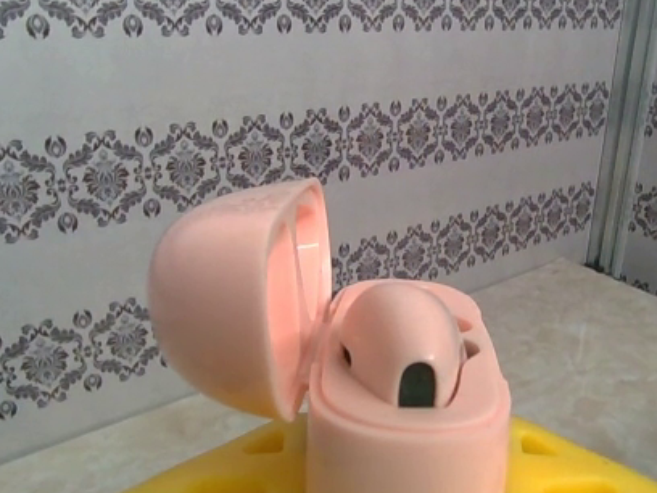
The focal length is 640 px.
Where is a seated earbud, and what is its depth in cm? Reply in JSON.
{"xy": [400, 334], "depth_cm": 6.1}
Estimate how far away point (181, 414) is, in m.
0.525
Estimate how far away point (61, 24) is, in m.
0.412
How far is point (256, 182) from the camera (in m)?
0.536
